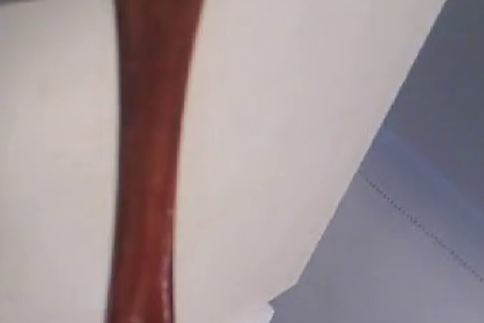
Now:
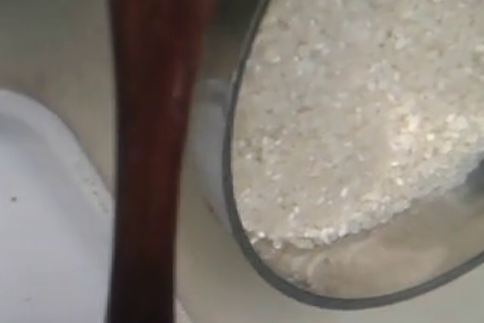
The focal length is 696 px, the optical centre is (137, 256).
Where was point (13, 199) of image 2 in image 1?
out of view
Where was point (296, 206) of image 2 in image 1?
out of view
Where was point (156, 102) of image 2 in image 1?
moved
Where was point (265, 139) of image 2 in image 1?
out of view
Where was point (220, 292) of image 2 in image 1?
out of view
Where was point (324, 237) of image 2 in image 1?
out of view
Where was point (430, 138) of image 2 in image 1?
out of view
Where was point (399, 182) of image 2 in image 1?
out of view
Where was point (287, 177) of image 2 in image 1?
out of view
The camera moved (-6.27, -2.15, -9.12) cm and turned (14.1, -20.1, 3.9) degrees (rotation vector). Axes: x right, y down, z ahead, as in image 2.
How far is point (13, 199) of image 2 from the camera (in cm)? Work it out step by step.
In image 1: out of view, so can't triangulate
Depth by eye ~ 20.6 cm
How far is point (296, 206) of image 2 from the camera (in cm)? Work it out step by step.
In image 1: out of view, so can't triangulate
Depth by eye ~ 19.3 cm
